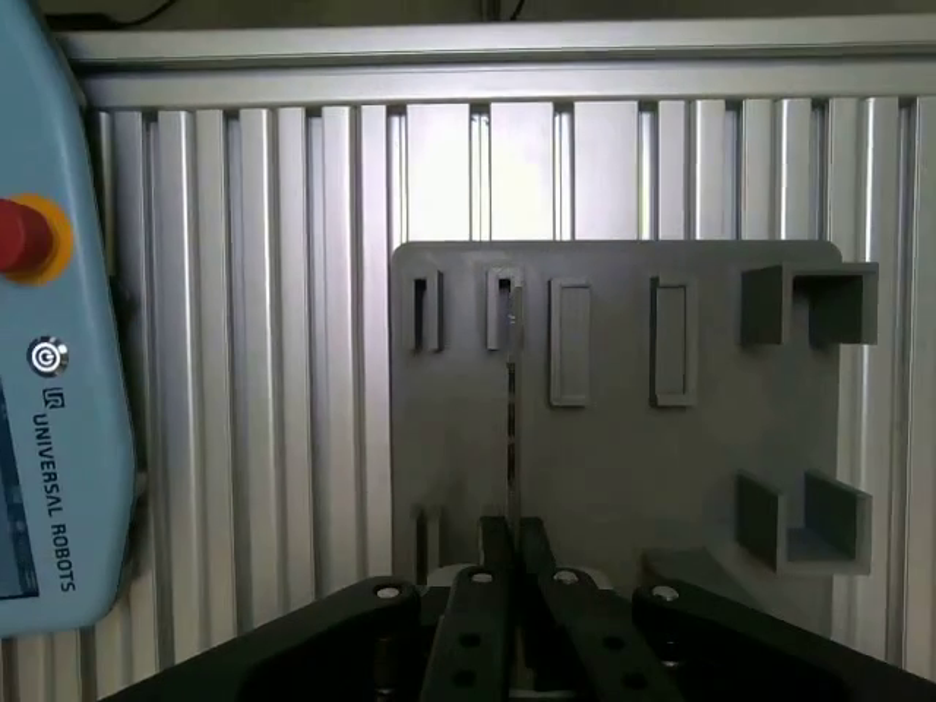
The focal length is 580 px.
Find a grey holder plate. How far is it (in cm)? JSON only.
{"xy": [631, 470], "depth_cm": 26.7}
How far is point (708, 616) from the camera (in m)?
0.09
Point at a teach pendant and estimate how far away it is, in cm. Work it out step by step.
Position in the image: (44, 366)
Opposite edges: (76, 84), (76, 629)
Size in pixels = 629 - 84 = 545 px
True size ≈ 24.0 cm
Distance = focal length × true size / size in pixels = 580 × 24.0 / 545 = 25.5 cm
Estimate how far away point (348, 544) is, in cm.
27.9
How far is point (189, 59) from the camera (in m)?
0.27
